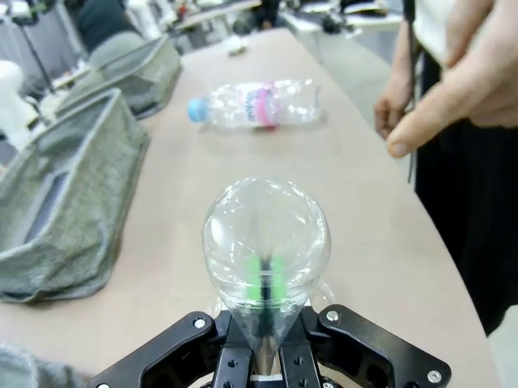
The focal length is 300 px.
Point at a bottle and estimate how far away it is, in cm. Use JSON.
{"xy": [281, 103], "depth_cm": 32.7}
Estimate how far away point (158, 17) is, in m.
1.912
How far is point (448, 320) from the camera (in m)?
0.148
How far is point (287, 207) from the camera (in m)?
0.111
